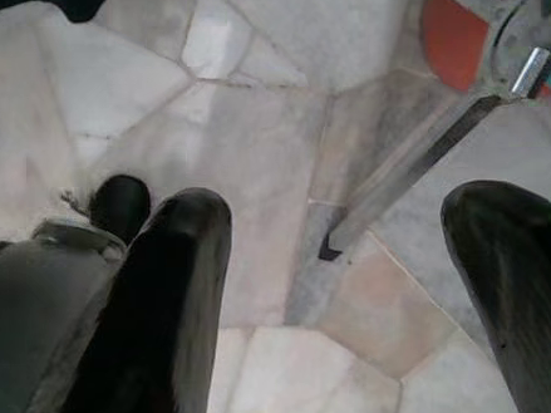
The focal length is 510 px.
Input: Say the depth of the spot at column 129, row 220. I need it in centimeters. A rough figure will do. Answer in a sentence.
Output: Looking through the camera, the spot at column 129, row 220 is about 61 centimeters away.
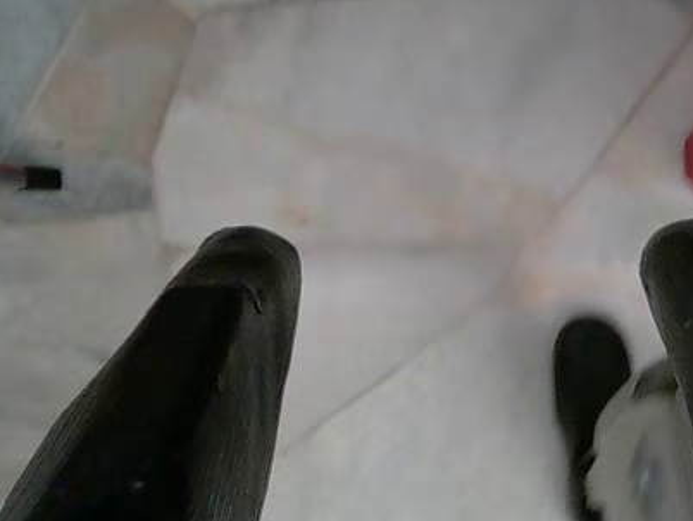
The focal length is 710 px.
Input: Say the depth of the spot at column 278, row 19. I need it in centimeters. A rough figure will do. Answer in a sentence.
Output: Looking through the camera, the spot at column 278, row 19 is about 69 centimeters away.
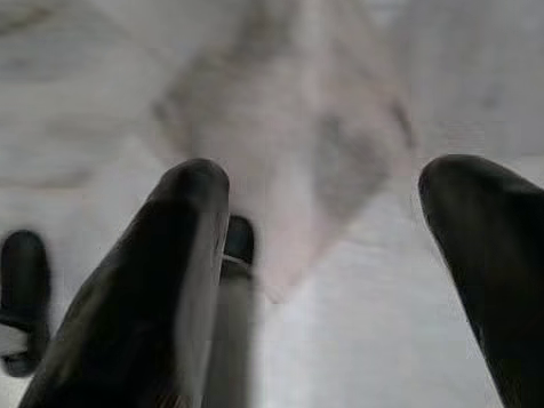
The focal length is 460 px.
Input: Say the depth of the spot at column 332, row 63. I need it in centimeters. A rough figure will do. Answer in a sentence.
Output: Looking through the camera, the spot at column 332, row 63 is about 63 centimeters away.
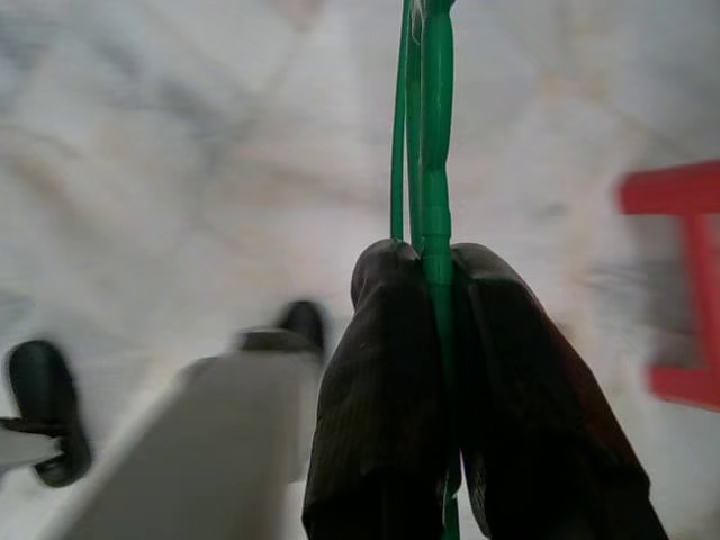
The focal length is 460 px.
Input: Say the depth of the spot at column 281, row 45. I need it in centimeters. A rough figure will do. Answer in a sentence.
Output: Looking through the camera, the spot at column 281, row 45 is about 64 centimeters away.
